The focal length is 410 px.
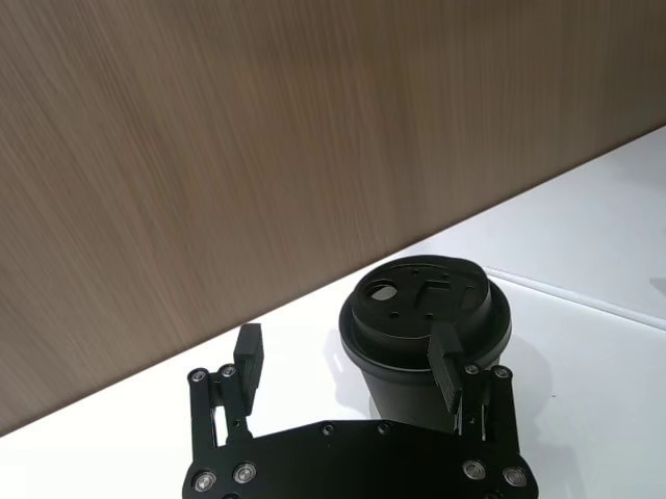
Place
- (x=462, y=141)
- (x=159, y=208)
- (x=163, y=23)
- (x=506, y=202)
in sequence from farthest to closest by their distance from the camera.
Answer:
1. (x=506, y=202)
2. (x=462, y=141)
3. (x=159, y=208)
4. (x=163, y=23)

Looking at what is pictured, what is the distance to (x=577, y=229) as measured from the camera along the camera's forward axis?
445 millimetres

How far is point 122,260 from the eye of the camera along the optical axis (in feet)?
1.09

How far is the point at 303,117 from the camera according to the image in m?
0.35

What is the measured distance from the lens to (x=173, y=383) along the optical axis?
383mm

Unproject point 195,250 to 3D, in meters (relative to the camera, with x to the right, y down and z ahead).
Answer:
(-0.121, -0.004, 0.358)

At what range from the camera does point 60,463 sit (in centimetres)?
33.2

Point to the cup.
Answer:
(427, 322)

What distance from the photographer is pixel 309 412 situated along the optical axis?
317mm

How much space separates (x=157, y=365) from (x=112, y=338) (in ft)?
0.22

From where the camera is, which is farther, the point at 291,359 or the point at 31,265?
the point at 291,359

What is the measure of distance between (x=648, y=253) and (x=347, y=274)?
29.3 centimetres

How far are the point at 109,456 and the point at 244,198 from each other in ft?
0.78

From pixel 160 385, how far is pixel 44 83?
26.5 cm

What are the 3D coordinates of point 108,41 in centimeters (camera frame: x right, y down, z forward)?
(-14.9, -14.2, 27.0)

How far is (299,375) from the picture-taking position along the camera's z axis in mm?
354

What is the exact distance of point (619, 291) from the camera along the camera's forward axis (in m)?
0.35

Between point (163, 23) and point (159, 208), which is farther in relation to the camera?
point (159, 208)
